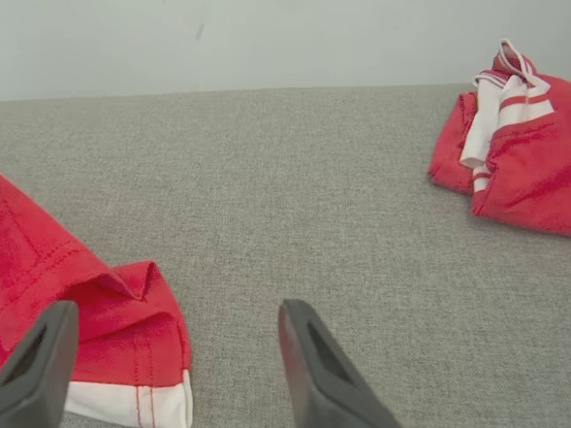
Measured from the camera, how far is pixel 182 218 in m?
0.251

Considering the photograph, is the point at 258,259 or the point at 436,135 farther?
the point at 436,135

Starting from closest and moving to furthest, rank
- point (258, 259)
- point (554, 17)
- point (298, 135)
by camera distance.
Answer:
point (258, 259) < point (298, 135) < point (554, 17)

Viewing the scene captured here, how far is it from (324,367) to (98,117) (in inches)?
12.41

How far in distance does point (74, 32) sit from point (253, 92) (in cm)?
24.6

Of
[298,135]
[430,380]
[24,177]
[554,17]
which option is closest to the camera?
[430,380]

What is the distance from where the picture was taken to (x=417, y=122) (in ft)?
1.104

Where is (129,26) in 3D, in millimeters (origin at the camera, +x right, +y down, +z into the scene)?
(-157, -190, 507)

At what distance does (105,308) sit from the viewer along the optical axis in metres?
0.172

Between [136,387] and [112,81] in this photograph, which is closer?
[136,387]

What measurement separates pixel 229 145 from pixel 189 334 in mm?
145

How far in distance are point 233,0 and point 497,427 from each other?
1.432ft

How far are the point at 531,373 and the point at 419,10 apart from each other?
0.393 meters

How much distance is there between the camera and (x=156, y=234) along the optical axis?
0.787ft

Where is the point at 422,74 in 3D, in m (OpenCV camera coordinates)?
(0.129, -0.134, 0.537)

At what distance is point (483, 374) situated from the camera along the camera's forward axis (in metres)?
0.190

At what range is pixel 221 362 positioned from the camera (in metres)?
0.187

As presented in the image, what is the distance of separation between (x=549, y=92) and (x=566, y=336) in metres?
0.151

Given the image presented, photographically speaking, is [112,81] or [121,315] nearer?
[121,315]

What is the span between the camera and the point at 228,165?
290 mm

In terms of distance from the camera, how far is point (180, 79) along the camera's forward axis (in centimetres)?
54.1

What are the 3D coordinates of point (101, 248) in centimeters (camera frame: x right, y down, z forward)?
(-8.7, 1.6, 23.1)

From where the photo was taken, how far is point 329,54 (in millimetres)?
526
